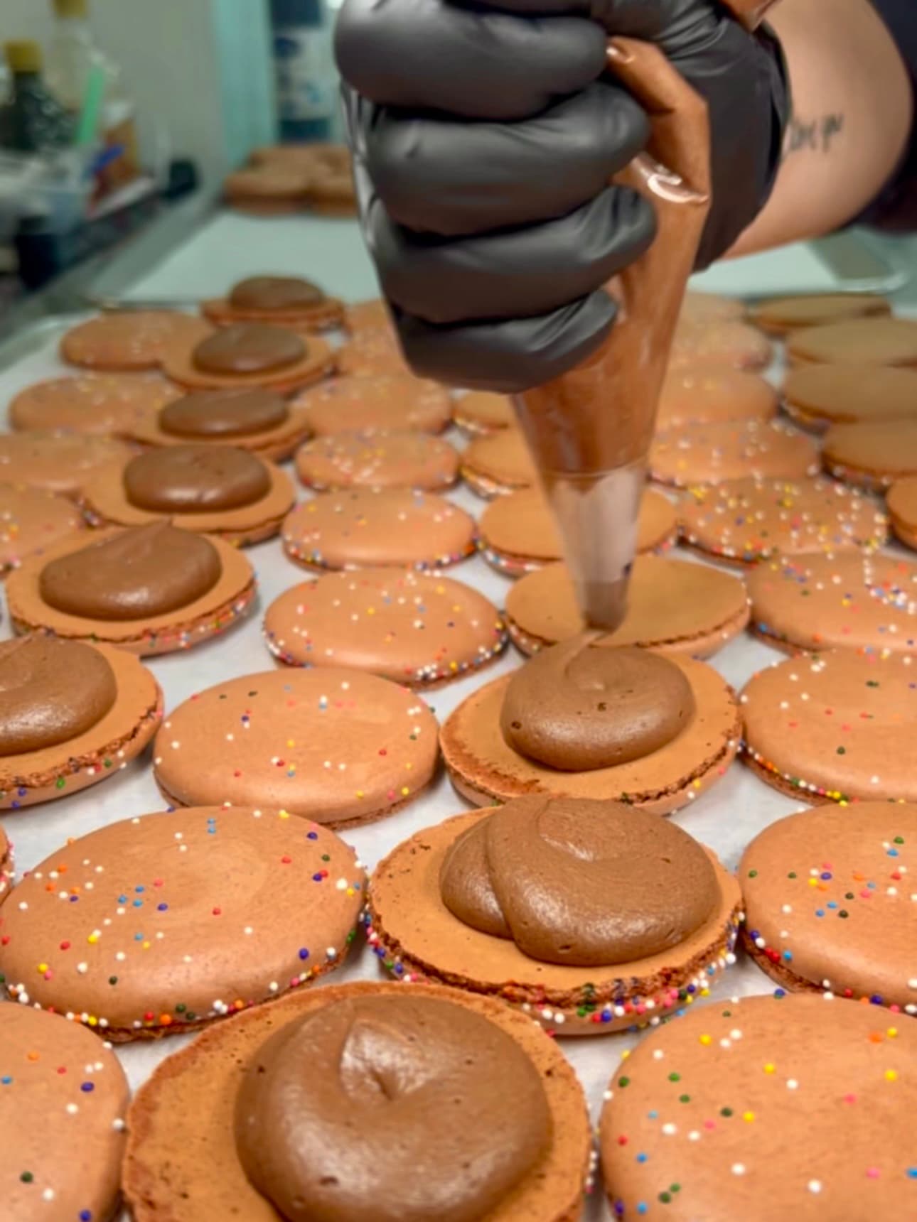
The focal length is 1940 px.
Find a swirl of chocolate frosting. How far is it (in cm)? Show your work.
Location: (578, 880)
Opposite edges: (441, 868), (718, 892)
Apparent span = √((718 - 441)² + (892 - 868)²) = 278 px
Actual span ≈ 3.8 cm
Depth = focal length × actual span / apparent span = 1940 × 3.8 / 278 = 26.5 cm
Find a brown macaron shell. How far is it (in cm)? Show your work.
Location: (514, 970)
Opposite edges: (367, 908), (716, 970)
Apparent span = √((716 - 367)² + (970 - 908)²) = 354 px
Actual span ≈ 4.7 cm
Depth = focal length × actual span / apparent span = 1940 × 4.7 / 354 = 25.8 cm
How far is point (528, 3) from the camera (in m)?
0.220
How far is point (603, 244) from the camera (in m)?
0.237
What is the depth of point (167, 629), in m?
0.346
